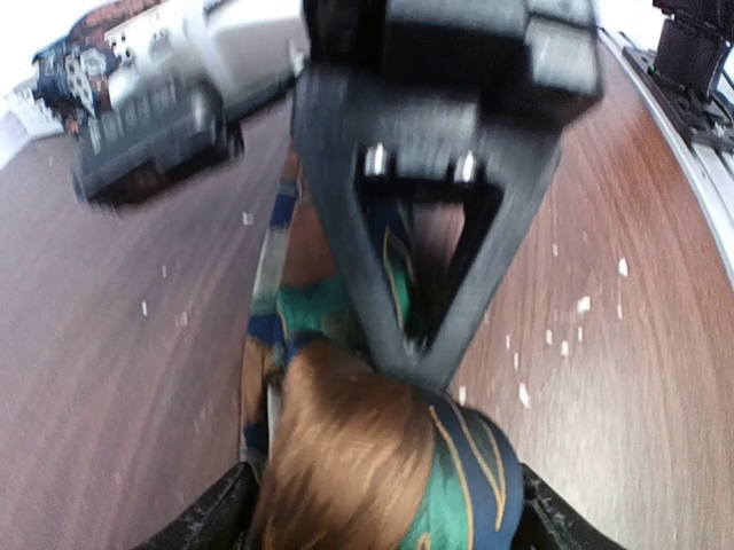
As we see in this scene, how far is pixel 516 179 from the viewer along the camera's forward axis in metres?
0.09

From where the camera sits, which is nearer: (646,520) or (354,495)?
(354,495)

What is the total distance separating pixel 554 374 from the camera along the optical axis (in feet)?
0.40

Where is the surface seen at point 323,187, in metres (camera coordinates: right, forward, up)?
(-0.012, 0.087, 0.023)

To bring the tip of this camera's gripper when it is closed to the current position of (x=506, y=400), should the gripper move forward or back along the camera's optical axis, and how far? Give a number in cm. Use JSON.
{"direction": "forward", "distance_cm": 2.6}

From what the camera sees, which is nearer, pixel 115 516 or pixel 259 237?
pixel 115 516

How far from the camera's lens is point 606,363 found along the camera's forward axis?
0.400 ft

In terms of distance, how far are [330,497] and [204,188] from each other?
19.7 cm

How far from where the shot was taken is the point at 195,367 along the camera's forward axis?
136 mm

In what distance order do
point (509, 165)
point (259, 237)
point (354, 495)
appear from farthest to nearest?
1. point (259, 237)
2. point (509, 165)
3. point (354, 495)

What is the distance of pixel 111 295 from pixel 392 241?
145mm

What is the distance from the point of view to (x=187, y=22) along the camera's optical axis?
0.08m

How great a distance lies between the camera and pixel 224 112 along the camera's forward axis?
0.10 m

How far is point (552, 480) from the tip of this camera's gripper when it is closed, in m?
0.06

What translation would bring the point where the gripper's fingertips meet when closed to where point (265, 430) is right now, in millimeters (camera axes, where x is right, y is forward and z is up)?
(-37, 22, 7)

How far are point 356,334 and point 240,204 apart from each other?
0.363 feet

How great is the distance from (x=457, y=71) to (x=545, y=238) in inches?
4.19

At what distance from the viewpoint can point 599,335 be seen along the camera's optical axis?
129mm

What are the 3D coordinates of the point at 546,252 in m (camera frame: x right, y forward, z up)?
(0.073, 0.156, 0.015)

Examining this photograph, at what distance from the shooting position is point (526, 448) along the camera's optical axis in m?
0.11

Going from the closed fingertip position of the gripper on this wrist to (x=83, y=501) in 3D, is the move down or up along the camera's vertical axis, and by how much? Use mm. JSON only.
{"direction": "down", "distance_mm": 29}

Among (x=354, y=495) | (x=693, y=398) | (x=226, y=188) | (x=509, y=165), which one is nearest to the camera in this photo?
(x=354, y=495)

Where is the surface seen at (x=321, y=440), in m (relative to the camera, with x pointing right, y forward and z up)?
(-0.010, 0.066, -0.028)

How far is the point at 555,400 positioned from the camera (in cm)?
11.7

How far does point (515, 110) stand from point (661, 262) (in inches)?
4.95

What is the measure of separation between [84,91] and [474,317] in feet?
1.26
